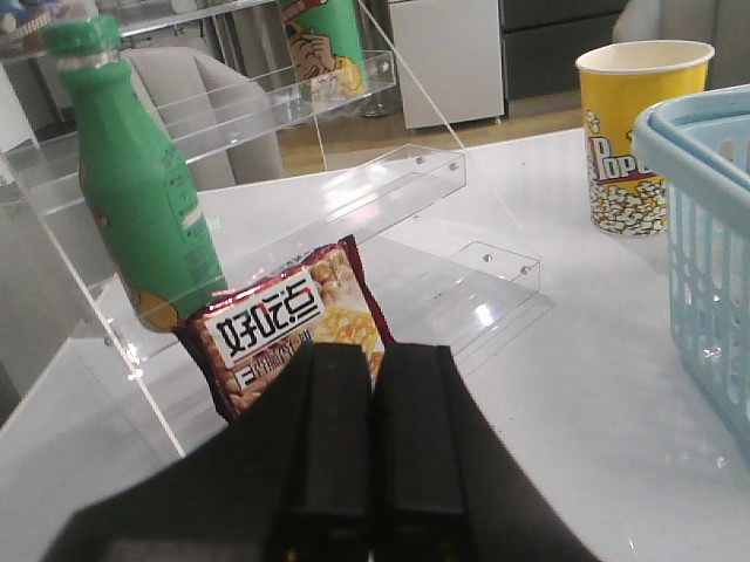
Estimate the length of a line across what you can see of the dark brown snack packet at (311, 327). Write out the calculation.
Real size ≈ 13.8 cm
Edge pixels: (201, 370), (375, 302)
Size in pixels = sqrt((375 - 201)^2 + (370 - 302)^2) = 187 px
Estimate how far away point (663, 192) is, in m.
0.576
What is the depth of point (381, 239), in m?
0.700
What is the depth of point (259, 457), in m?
0.076
